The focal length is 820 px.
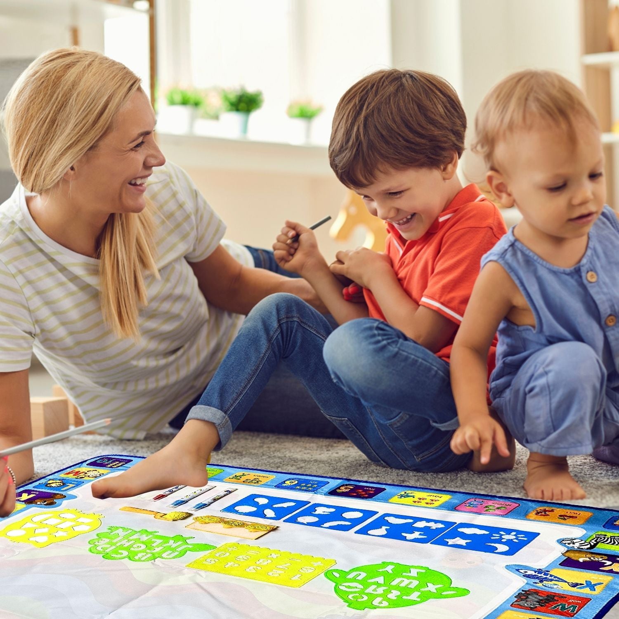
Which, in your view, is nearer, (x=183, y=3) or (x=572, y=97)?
(x=572, y=97)

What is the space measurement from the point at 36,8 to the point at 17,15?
67 mm

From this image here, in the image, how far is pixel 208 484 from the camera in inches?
42.1

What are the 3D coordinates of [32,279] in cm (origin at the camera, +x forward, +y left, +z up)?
(113, 38, 4)

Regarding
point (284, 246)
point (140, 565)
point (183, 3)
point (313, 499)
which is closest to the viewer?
point (140, 565)

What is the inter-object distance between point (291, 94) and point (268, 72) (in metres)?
0.16

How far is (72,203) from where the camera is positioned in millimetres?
1131

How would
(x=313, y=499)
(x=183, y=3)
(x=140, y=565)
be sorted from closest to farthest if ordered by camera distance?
(x=140, y=565) < (x=313, y=499) < (x=183, y=3)

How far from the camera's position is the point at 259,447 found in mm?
1327

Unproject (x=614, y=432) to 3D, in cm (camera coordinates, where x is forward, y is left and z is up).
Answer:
(98, -36, -15)

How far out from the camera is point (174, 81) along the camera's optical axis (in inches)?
115

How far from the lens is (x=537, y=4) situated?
3.33 m

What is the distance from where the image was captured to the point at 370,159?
1013 mm

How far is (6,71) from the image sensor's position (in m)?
2.04

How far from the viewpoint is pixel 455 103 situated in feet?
3.50

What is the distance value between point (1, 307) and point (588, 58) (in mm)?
2641

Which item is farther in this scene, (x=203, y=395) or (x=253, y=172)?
(x=253, y=172)

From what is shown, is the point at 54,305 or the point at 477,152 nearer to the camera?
the point at 477,152

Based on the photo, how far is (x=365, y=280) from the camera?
1.11 metres

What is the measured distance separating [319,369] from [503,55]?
268 cm

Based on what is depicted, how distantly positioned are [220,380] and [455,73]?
246 cm

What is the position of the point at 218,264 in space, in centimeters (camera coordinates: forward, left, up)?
(140, 16, 8)

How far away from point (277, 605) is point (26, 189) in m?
0.70
